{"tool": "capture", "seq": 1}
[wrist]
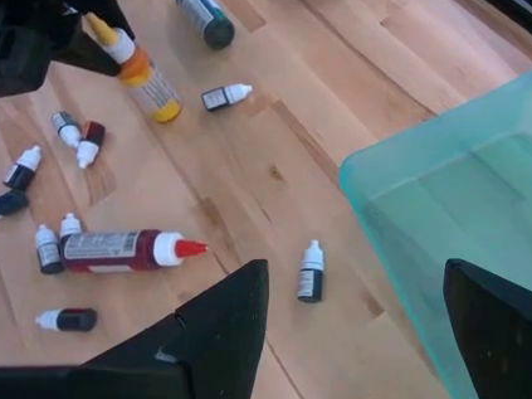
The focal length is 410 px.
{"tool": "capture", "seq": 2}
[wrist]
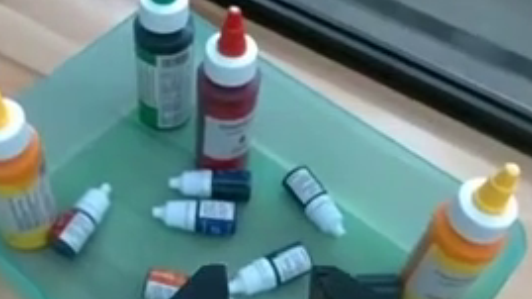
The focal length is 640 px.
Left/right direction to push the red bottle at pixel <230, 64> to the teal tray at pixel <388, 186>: right.
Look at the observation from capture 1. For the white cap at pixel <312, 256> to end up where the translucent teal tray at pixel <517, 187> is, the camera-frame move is 16.9 cm to the right, 5.4 cm up and 1.3 cm forward.
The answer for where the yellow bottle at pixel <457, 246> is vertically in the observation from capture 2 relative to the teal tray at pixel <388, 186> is down.
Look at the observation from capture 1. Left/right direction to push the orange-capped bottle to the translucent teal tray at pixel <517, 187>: right.
